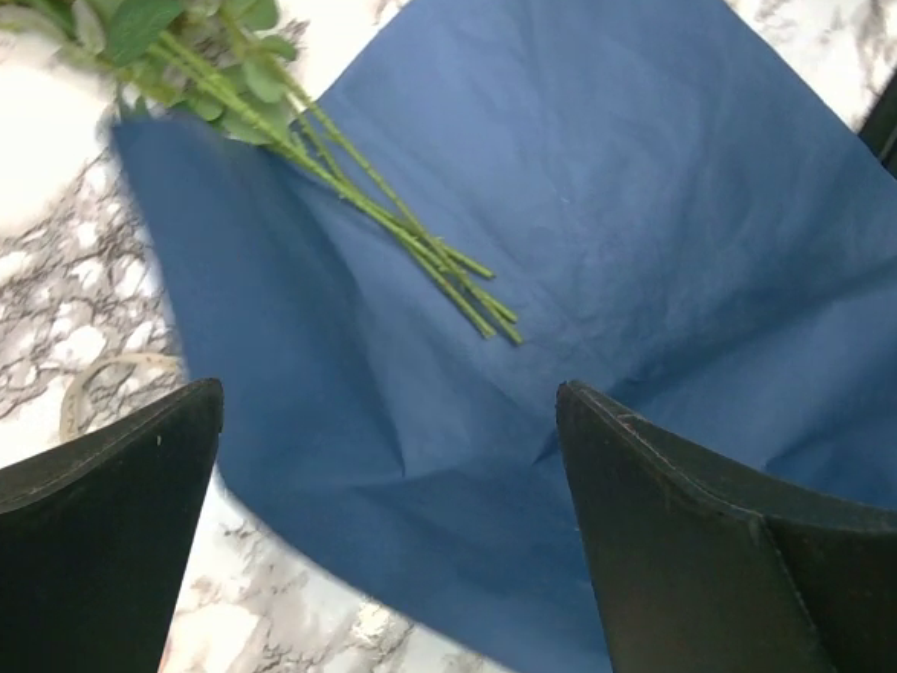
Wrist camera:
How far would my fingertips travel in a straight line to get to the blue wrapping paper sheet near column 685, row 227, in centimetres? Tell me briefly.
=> approx 36.1cm
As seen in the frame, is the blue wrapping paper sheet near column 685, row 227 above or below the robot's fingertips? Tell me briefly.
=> In the frame, the blue wrapping paper sheet near column 685, row 227 is above the robot's fingertips.
